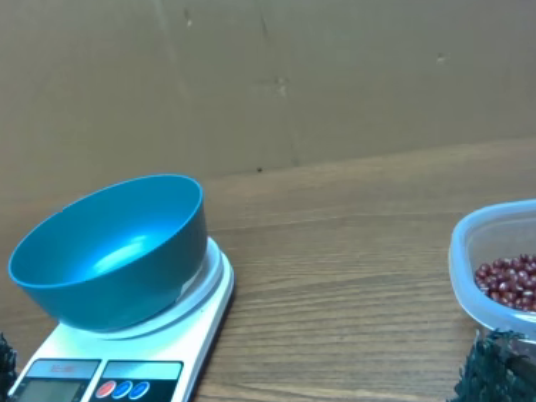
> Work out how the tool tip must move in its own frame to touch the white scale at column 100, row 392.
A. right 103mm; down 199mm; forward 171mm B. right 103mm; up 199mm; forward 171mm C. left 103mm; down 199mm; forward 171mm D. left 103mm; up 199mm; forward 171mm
C.
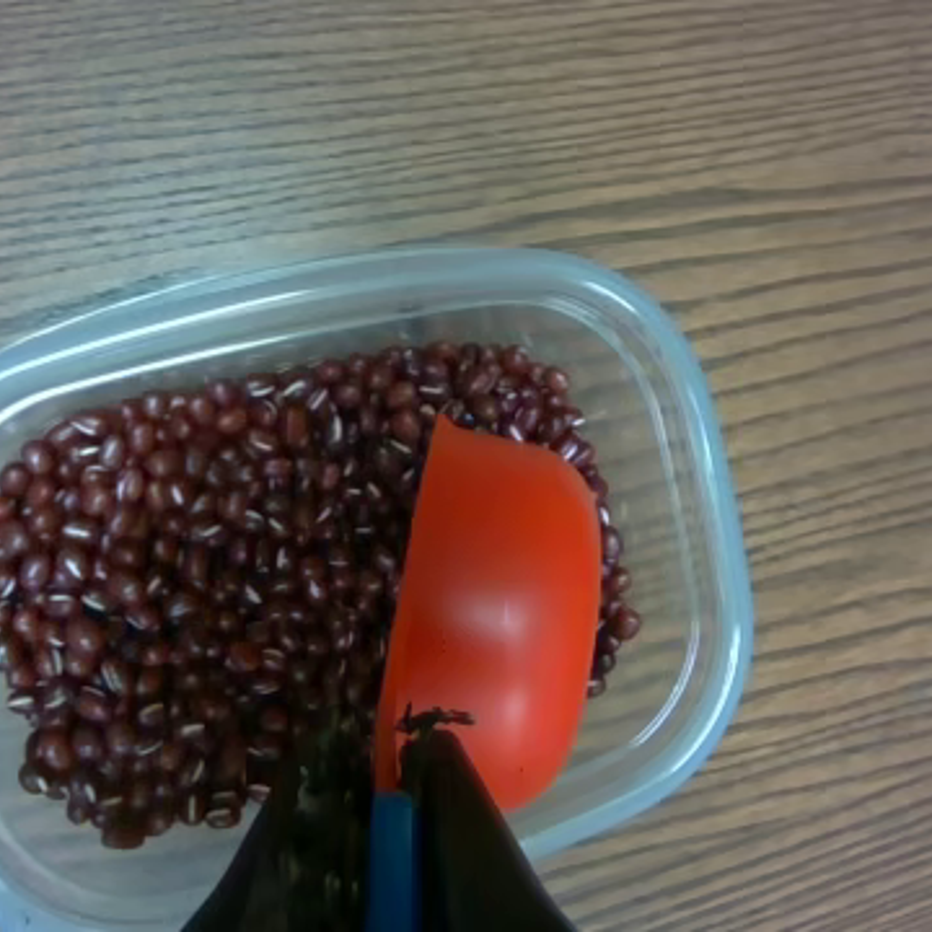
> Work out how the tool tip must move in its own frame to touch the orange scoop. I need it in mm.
Right 14mm; up 4mm; forward 33mm
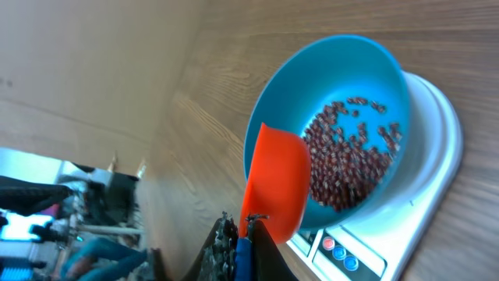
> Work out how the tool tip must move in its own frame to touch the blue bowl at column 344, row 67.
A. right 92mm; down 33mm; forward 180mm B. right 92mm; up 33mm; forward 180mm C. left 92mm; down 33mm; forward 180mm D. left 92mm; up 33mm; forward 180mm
B.
